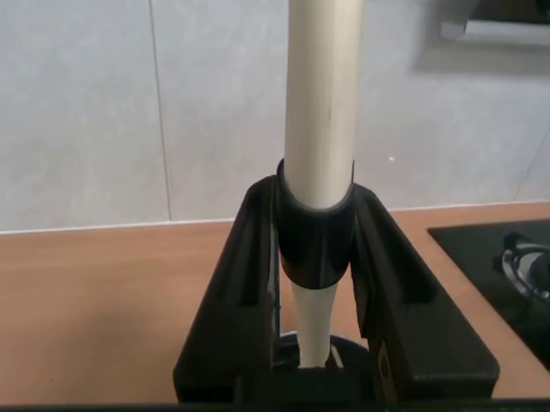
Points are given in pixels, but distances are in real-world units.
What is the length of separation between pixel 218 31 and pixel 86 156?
0.30 metres

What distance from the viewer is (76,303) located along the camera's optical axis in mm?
512

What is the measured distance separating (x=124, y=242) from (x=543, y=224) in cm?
87.4

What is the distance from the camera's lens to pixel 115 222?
0.71m

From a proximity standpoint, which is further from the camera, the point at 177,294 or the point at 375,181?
the point at 375,181

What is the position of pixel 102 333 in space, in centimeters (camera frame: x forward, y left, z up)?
(47.8, 22.2, -16.5)

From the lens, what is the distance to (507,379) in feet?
1.58

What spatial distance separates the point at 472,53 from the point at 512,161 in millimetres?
320

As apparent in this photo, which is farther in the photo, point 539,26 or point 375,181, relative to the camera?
point 375,181

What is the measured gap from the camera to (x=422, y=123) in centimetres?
73.4

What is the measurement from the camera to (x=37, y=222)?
0.68 meters

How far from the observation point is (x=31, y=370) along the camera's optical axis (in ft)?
1.41

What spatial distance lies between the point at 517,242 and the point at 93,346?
77.6cm

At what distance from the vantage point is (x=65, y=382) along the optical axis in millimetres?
421

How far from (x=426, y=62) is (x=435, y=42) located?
0.03 meters

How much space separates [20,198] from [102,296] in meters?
0.28

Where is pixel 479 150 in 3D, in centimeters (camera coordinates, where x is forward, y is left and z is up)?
(80.7, -45.3, 12.3)

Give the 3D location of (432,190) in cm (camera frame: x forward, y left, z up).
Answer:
(85.0, -36.5, 3.5)

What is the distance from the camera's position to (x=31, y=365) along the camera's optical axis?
434mm

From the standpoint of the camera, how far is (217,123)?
64.5 centimetres

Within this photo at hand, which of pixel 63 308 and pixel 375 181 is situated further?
pixel 375 181
